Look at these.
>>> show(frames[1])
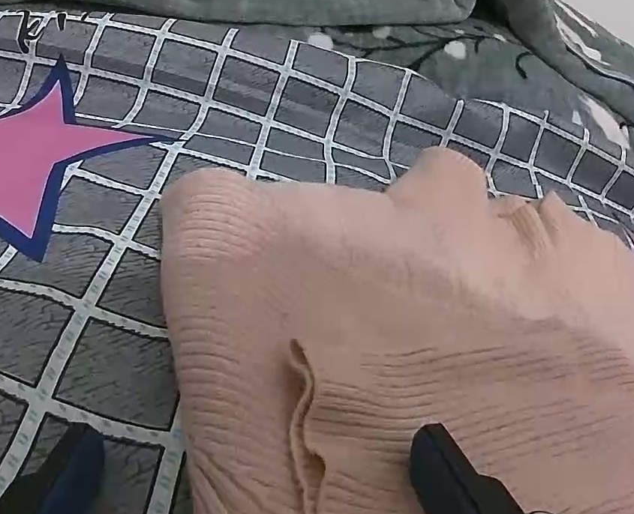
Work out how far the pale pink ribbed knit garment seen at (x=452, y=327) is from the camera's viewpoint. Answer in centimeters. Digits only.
14.7

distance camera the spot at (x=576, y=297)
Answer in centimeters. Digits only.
21.6

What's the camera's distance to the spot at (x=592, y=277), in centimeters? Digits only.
23.6

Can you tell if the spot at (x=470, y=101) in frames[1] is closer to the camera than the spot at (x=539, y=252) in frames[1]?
No

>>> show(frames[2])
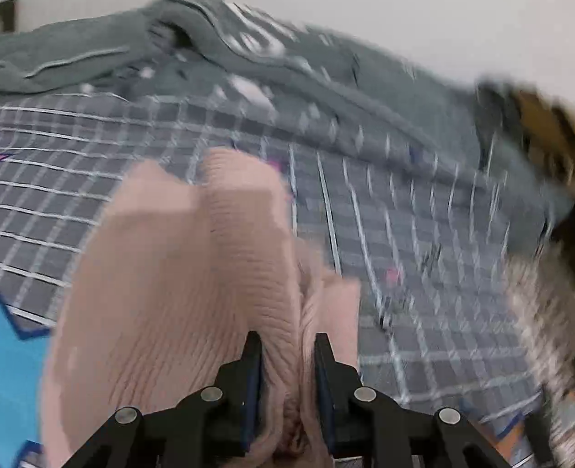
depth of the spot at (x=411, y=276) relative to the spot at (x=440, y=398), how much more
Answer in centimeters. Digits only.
11.1

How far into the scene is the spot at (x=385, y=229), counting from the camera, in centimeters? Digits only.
34.6

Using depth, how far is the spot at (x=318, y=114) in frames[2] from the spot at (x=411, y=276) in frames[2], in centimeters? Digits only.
26.1

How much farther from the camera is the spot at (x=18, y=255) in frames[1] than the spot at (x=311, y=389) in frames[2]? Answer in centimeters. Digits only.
5.1

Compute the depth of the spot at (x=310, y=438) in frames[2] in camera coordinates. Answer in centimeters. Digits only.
8.4

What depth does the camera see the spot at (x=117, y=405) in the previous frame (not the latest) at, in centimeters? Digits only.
11.3

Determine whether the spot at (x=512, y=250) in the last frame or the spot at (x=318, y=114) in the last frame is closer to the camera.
spot at (x=318, y=114) in the last frame

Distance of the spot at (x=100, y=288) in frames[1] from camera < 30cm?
Yes

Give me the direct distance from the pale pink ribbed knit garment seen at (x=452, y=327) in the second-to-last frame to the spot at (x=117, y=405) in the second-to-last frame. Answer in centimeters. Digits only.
10.7

